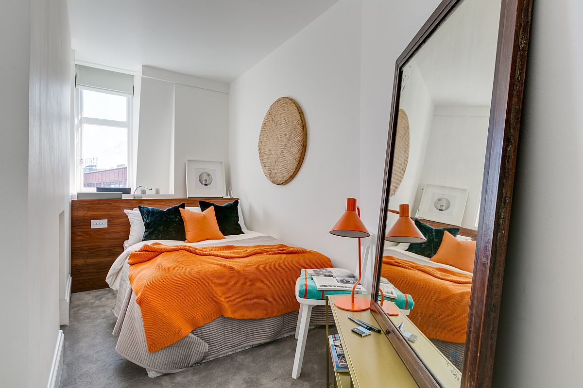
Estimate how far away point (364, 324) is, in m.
1.242
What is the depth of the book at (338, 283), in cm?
183.5
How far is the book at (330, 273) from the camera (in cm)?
210.5
